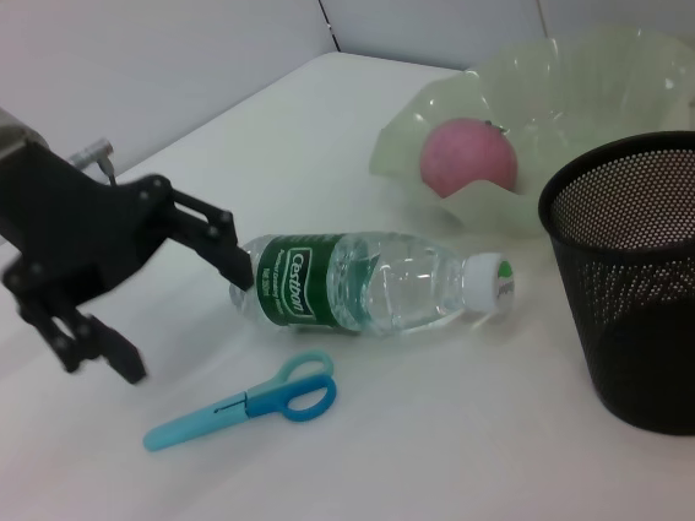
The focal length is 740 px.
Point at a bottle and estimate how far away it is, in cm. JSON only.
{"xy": [364, 282], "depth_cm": 42.2}
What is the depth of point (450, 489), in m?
0.34
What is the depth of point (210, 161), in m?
0.80
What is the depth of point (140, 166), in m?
0.87
